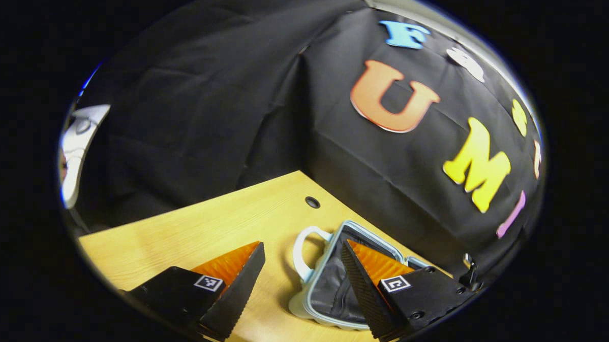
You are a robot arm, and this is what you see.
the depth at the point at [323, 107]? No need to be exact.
21in
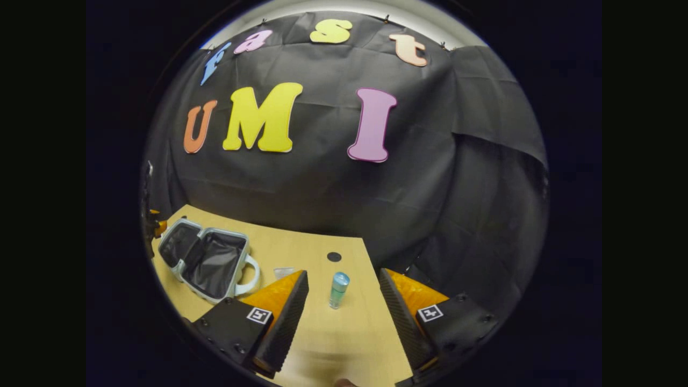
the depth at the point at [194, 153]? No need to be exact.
22in
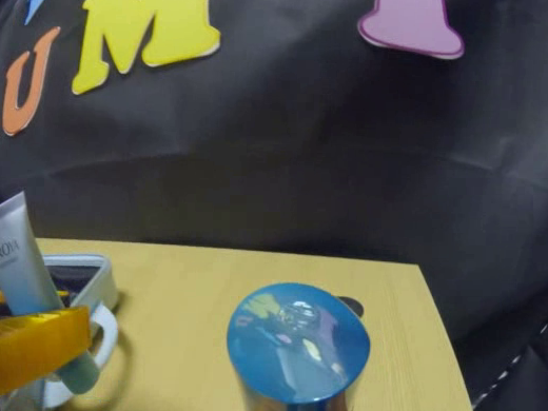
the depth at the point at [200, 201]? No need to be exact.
25in
